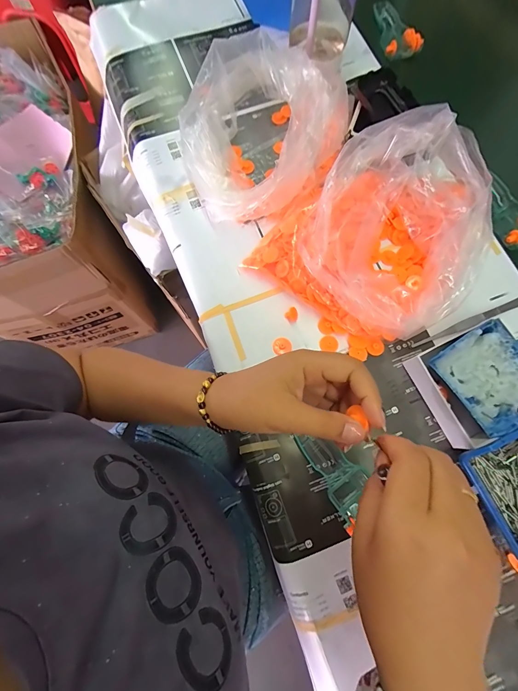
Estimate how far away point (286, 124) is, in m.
0.357
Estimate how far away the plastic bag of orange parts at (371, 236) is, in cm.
36.3
